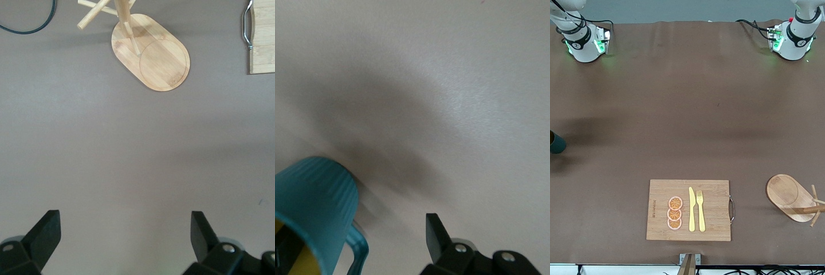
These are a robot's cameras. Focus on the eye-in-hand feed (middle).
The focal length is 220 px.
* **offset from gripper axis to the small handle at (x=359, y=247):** 0.8 cm left, 5.1 cm down
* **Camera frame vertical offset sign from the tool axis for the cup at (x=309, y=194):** up
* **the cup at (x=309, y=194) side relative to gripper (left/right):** left
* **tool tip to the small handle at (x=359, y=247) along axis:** 4.4 cm
